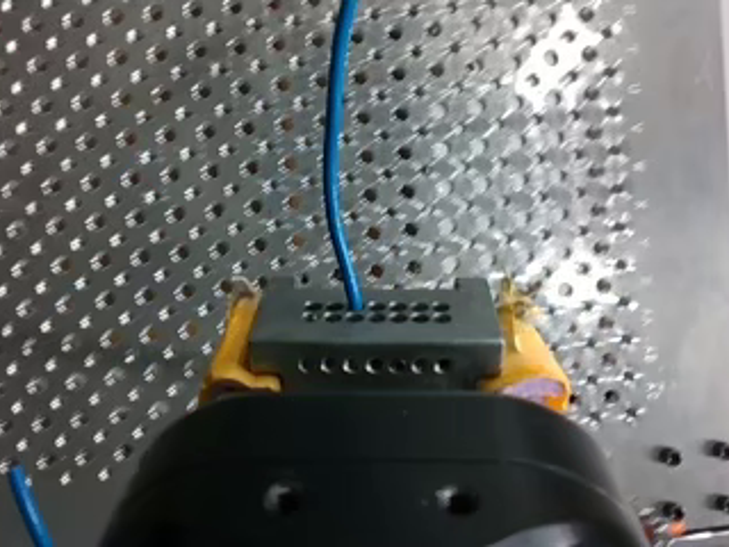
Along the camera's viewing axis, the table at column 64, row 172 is 14.0in out.
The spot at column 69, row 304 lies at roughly 14.2in from the camera.
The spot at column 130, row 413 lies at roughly 14.2in from the camera.
